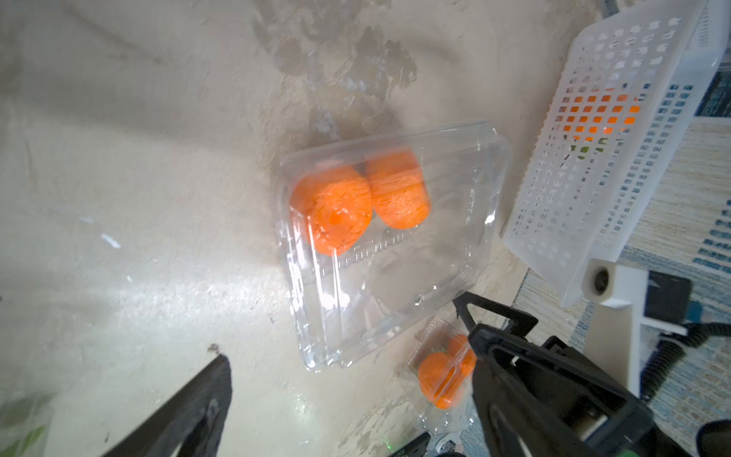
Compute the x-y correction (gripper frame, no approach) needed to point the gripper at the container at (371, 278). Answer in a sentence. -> Move 18 mm right and 78 mm down.
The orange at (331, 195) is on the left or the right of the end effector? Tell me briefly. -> Left, no doubt.
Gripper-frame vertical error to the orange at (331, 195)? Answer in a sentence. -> That's 29 mm up, gripper frame.
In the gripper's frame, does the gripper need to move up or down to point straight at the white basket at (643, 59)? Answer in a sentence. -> Move up.
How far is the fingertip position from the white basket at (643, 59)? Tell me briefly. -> Something like 391 mm.
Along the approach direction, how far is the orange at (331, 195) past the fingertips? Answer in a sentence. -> I'd say 88 mm.
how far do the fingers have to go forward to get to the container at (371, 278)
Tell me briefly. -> 146 mm ahead.
